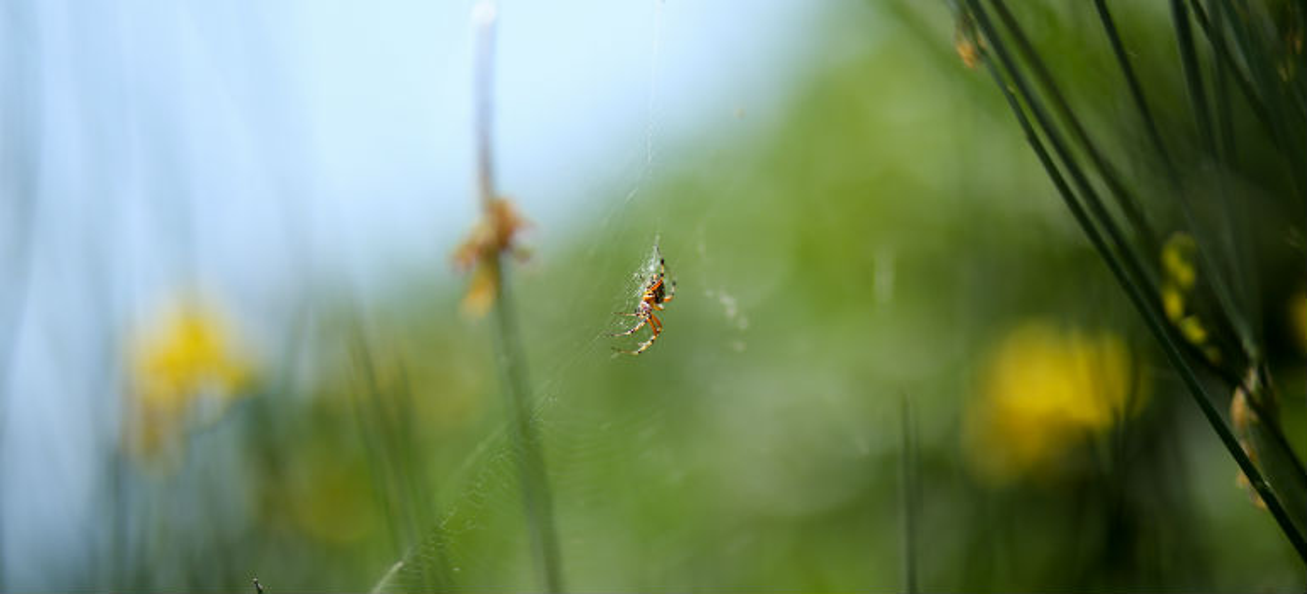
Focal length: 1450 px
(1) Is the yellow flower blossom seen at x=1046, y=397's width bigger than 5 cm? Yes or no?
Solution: no
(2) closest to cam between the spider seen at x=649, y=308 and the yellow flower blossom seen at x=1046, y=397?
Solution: the spider
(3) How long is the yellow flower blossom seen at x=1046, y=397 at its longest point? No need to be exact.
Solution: 3 cm
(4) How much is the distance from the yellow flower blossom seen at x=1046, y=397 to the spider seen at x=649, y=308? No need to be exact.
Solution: 7 cm
